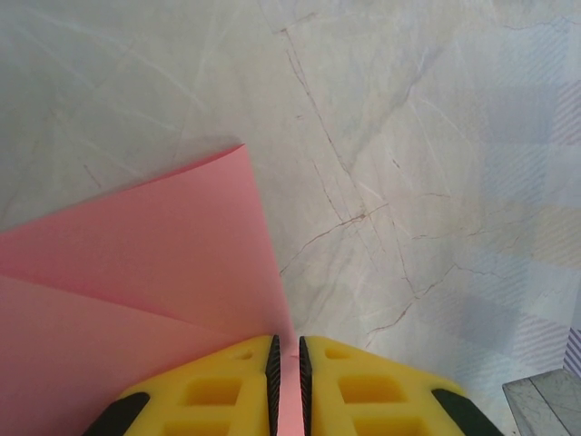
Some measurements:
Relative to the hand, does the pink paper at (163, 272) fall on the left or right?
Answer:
left
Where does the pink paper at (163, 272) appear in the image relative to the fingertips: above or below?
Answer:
above
